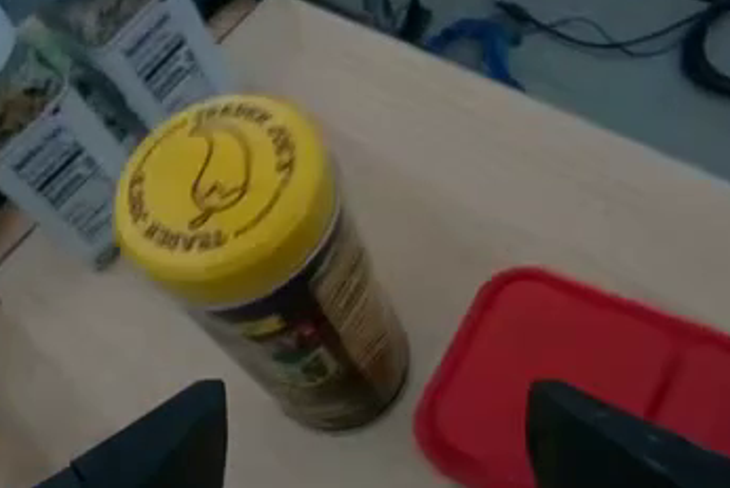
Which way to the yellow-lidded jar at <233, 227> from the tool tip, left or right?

Left

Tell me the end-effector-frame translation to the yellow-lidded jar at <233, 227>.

Left by 1.0 inches, up by 0.8 inches, forward by 1.4 inches

